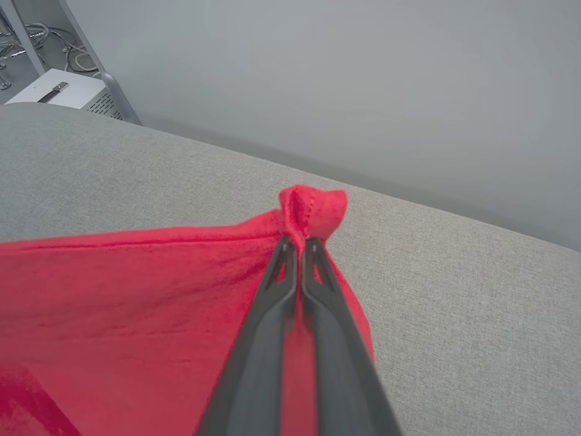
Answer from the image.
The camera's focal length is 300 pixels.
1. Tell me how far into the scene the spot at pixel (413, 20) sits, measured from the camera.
around 35.5 centimetres
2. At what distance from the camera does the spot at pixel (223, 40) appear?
around 50.5 centimetres
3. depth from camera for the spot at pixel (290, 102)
around 54.6 centimetres
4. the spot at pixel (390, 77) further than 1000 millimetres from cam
no
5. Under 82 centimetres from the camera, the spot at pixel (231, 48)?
yes
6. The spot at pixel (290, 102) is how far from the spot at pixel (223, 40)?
around 15.5 centimetres
